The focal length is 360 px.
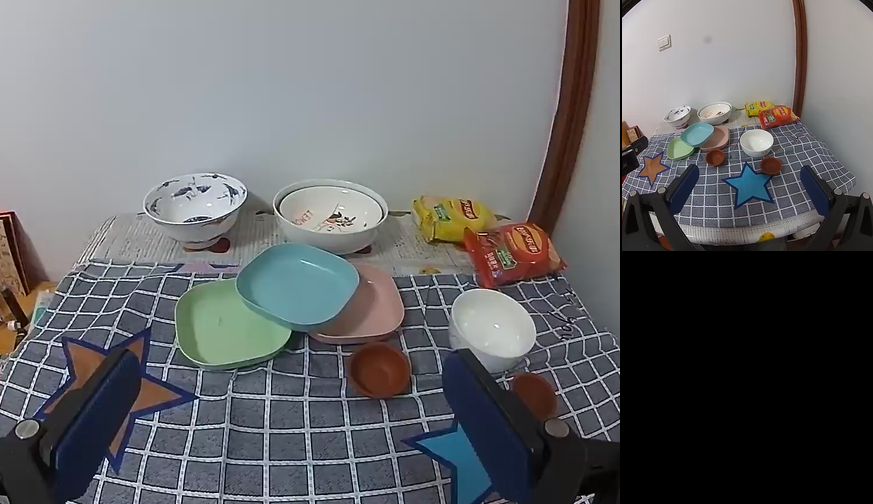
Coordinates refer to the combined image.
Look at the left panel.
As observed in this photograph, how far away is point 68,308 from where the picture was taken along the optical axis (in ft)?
1.48

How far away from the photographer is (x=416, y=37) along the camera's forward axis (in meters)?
0.55

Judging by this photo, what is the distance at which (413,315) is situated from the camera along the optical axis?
49.1 cm

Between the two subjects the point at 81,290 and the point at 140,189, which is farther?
the point at 140,189

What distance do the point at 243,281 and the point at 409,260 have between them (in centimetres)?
29.4

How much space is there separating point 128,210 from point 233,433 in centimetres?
54.7

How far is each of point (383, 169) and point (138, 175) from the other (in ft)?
1.60

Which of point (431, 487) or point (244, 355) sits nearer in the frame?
point (431, 487)

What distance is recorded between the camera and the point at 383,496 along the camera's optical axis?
0.29 metres

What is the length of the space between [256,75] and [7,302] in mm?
705

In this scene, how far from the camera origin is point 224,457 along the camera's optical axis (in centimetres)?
31.1

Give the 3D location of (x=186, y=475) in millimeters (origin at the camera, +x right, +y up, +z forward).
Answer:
(-118, -219, 289)

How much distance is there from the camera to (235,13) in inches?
19.77

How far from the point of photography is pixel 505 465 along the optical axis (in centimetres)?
6.7

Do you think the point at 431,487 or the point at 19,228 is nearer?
the point at 431,487

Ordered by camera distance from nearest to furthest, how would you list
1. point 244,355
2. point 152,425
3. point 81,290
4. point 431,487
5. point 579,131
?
point 431,487, point 152,425, point 244,355, point 81,290, point 579,131

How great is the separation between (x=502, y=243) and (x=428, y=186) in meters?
0.23

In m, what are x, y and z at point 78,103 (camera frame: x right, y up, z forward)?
(-0.442, 0.286, 0.548)

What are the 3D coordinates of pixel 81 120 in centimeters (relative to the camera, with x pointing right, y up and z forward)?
(-44.2, 25.6, 56.8)

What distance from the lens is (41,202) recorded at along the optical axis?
65.2 cm

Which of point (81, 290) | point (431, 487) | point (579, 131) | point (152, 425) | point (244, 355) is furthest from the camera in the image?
point (579, 131)

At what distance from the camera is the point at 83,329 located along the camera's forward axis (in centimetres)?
40.7

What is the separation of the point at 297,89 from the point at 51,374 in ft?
1.93
